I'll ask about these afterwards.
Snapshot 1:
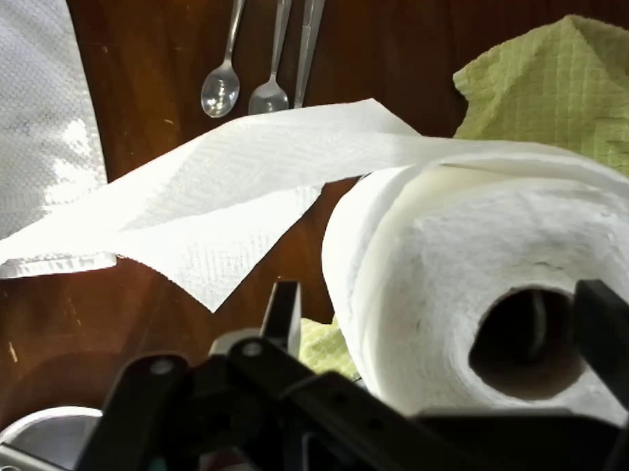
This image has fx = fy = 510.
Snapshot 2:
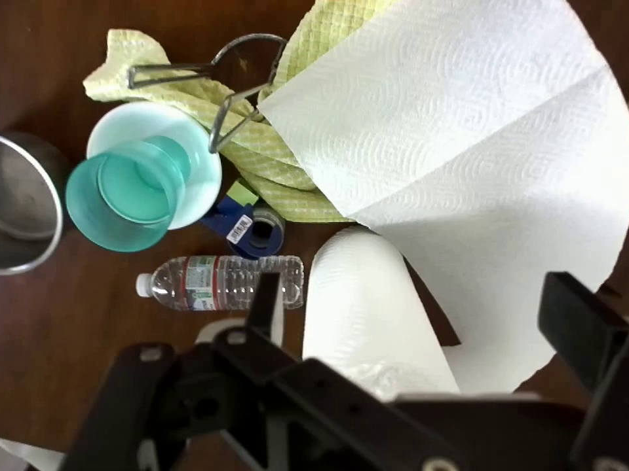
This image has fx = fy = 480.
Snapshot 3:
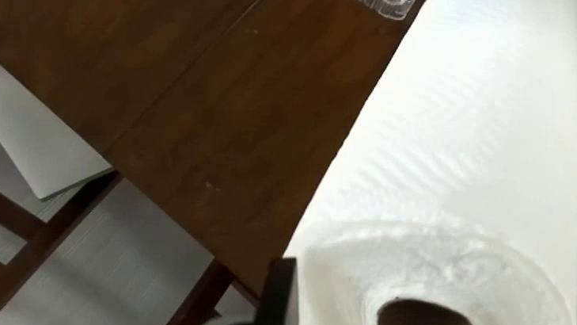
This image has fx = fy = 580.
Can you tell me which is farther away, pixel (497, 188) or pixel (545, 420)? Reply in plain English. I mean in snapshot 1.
Of pixel (497, 188) and pixel (545, 420), the more remote from the camera is pixel (497, 188).

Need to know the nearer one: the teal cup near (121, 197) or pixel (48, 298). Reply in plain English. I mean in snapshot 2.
Weighing the teal cup near (121, 197) against pixel (48, 298) for camera distance, the nearer is the teal cup near (121, 197).

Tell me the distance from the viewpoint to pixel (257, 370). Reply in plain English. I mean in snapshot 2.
The z-distance from the camera to pixel (257, 370) is 10.2 cm.

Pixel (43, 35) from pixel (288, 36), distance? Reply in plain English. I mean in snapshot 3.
The vector from pixel (43, 35) to pixel (288, 36) has a length of 24.6 cm.

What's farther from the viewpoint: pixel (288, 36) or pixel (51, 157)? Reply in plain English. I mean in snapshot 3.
Out of pixel (288, 36) and pixel (51, 157), the one further from the camera is pixel (51, 157).

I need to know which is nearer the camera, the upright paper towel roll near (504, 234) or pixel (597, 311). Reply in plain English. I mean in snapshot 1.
Checking the upright paper towel roll near (504, 234) against pixel (597, 311), the one with less depth is pixel (597, 311).

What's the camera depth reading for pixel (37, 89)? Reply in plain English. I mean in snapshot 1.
In camera coordinates, pixel (37, 89) has a depth of 45.0 cm.

